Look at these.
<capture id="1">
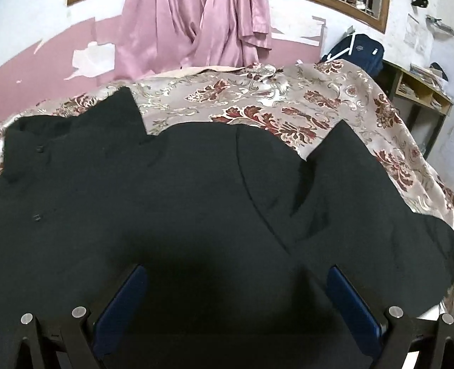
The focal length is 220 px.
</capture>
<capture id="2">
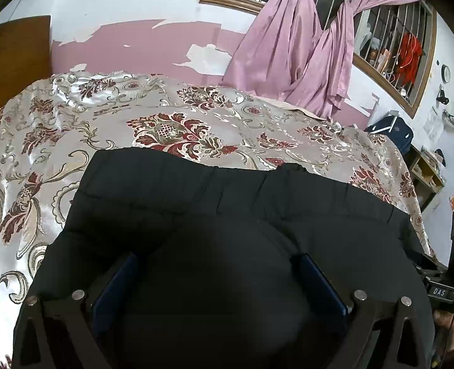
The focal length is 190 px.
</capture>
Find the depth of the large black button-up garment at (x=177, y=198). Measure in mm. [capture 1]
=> Depth: 172 mm.
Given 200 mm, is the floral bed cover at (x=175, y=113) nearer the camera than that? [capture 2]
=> no
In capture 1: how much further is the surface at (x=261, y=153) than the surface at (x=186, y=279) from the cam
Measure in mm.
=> About 86 mm further away.
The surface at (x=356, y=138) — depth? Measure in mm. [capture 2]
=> Around 920 mm.
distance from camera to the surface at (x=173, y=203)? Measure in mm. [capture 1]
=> Estimated at 169 mm.
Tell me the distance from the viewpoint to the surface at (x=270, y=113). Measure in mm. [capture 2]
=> It's roughly 662 mm from the lens.
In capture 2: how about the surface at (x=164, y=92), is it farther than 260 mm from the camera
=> yes
